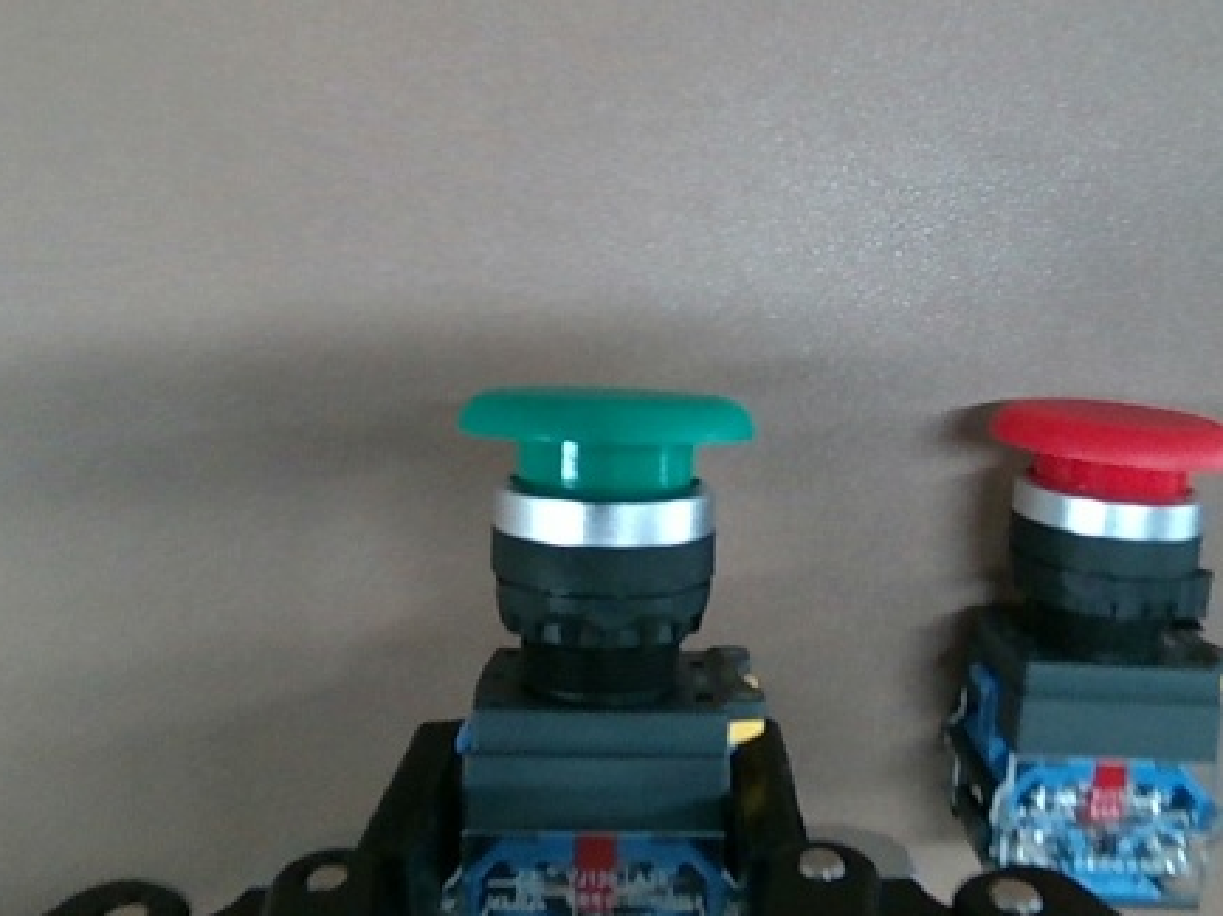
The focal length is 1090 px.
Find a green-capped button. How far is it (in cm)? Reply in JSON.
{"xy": [590, 441], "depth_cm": 13.0}
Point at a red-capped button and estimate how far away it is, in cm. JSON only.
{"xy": [1103, 449], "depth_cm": 16.5}
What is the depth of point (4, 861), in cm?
19.3
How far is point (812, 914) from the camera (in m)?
0.108
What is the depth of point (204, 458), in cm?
18.9
